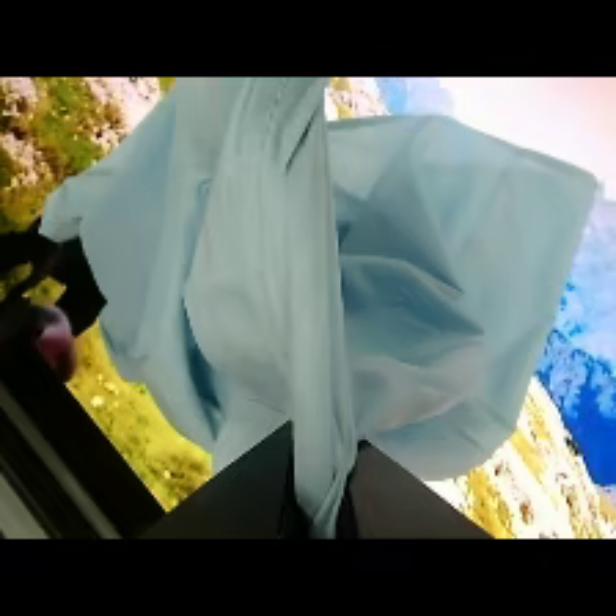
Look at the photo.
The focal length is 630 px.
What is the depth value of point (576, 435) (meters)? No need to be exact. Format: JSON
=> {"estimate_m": 0.52}
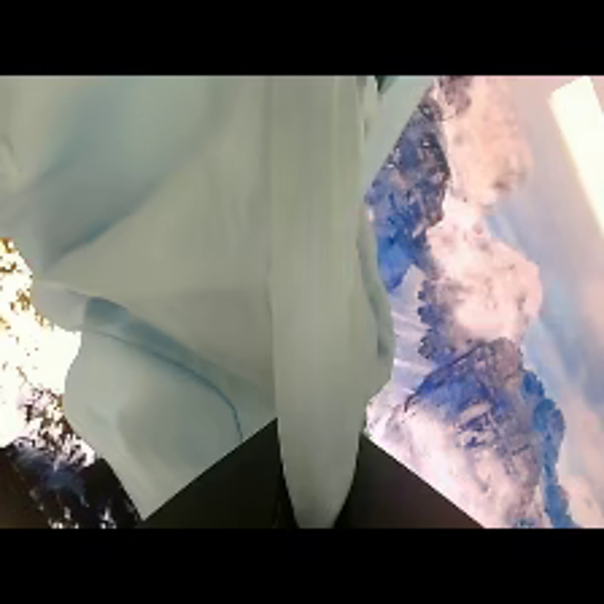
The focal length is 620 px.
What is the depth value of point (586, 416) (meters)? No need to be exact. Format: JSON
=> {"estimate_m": 0.62}
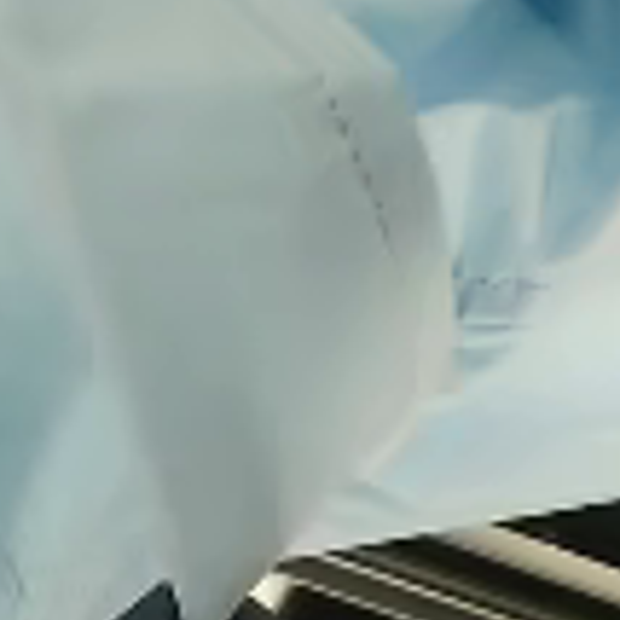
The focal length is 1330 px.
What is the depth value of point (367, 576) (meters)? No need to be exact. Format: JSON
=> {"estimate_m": 0.42}
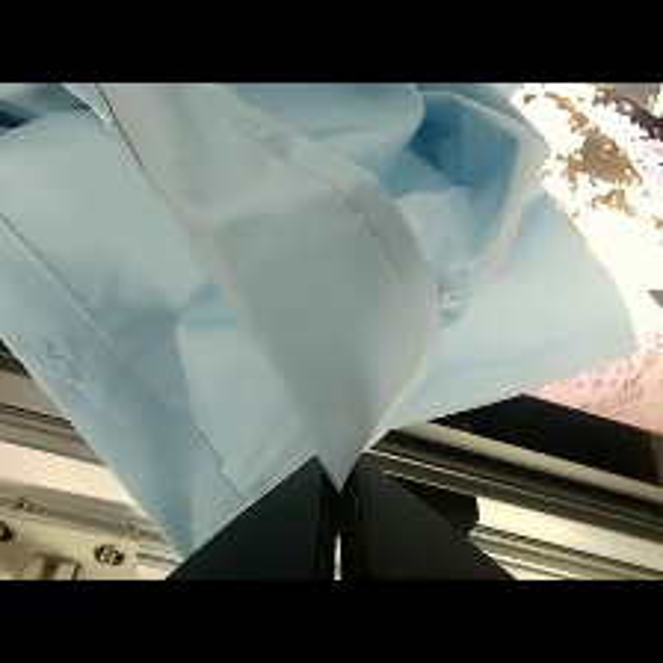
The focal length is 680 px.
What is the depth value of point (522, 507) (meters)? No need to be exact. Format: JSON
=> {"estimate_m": 0.45}
